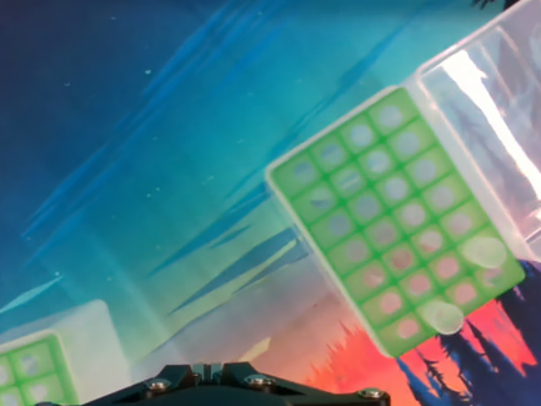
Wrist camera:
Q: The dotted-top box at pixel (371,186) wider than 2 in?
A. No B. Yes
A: B.
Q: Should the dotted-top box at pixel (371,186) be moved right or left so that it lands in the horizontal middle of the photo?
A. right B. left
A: B.
